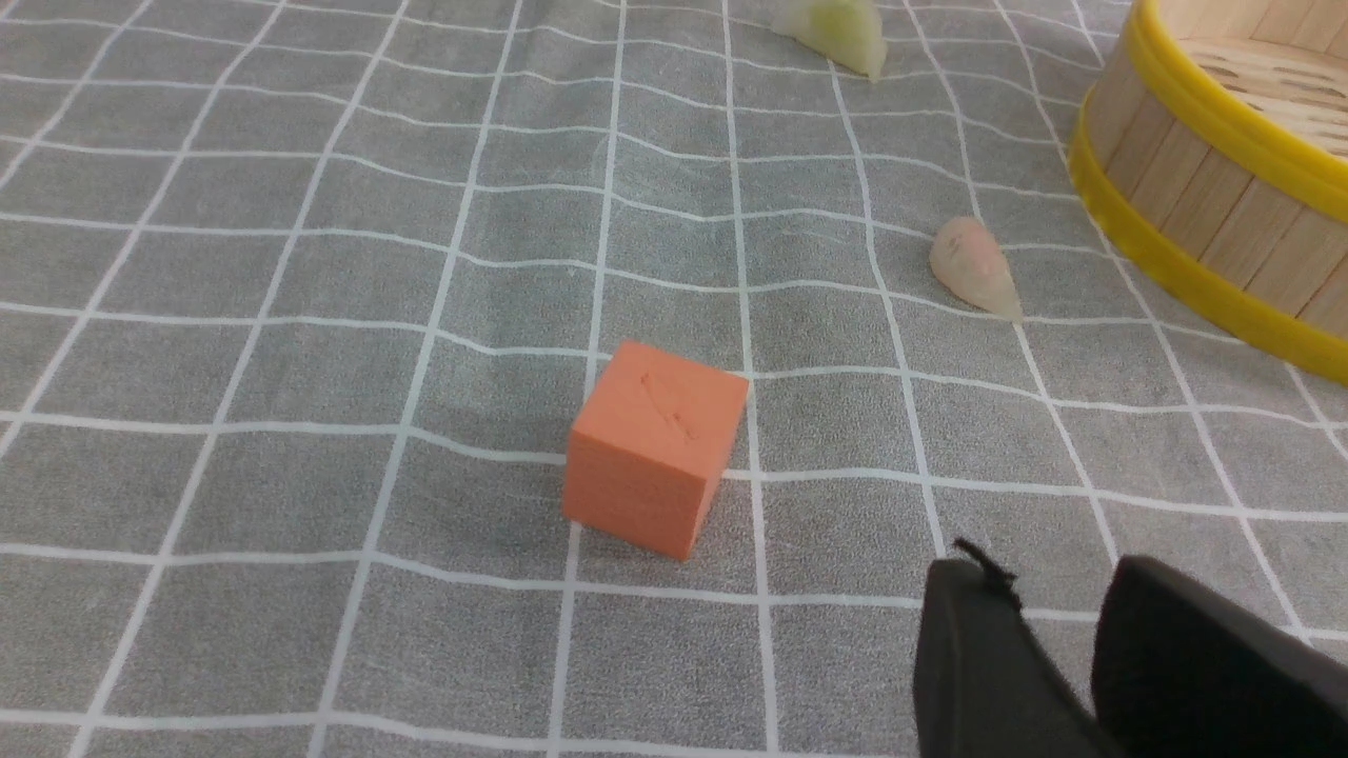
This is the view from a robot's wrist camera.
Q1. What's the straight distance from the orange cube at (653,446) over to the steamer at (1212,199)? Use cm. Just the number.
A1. 23.3

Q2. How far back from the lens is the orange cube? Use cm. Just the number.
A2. 21.0

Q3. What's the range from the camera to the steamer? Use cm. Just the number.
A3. 32.6

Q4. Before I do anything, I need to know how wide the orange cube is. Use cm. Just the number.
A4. 3.5

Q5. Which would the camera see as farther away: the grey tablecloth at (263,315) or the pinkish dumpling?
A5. pinkish dumpling

